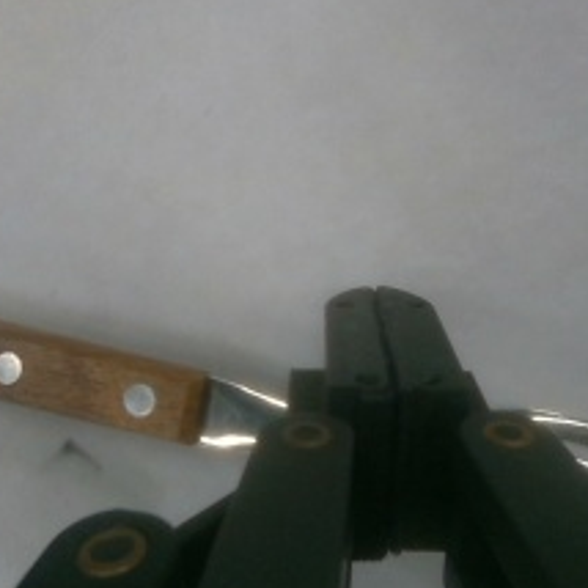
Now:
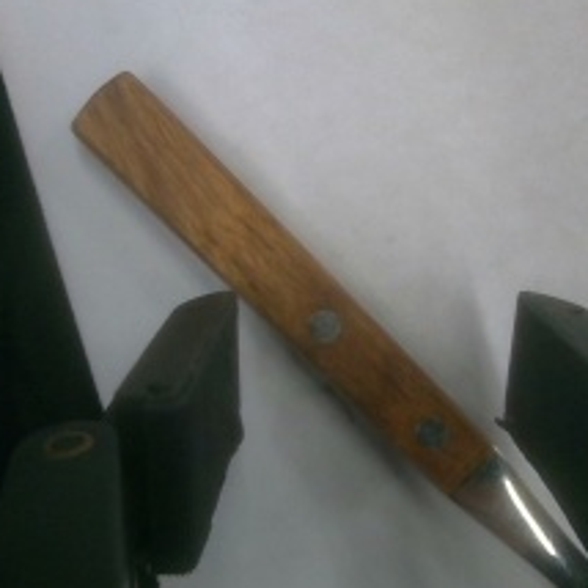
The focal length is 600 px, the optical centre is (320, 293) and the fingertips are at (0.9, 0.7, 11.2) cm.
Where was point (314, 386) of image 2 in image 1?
[58, 449]
